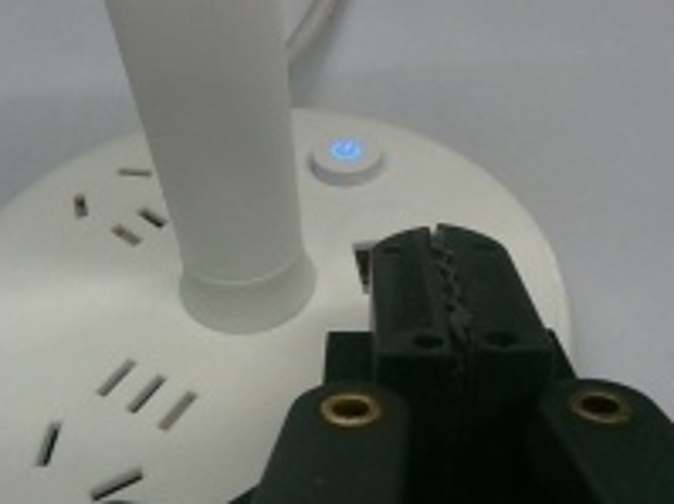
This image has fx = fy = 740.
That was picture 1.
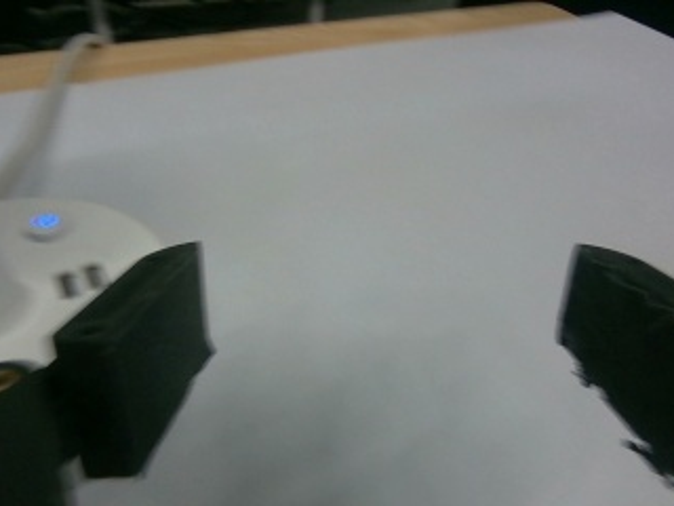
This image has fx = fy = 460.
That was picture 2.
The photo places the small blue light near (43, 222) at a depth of 177 mm.
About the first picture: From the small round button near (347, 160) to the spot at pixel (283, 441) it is 98 mm.
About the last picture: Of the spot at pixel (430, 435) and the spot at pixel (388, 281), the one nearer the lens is the spot at pixel (430, 435).
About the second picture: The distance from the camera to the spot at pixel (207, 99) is 308 mm.
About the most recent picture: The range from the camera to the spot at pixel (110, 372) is 63 mm.
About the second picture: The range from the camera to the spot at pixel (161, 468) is 151 mm.
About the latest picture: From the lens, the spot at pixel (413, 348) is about 195 mm away.
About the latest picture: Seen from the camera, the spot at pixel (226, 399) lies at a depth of 170 mm.
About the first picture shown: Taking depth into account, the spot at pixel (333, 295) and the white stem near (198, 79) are 52 mm apart.
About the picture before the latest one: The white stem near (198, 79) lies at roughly 97 mm from the camera.
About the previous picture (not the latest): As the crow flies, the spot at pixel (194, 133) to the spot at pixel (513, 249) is 69 mm.
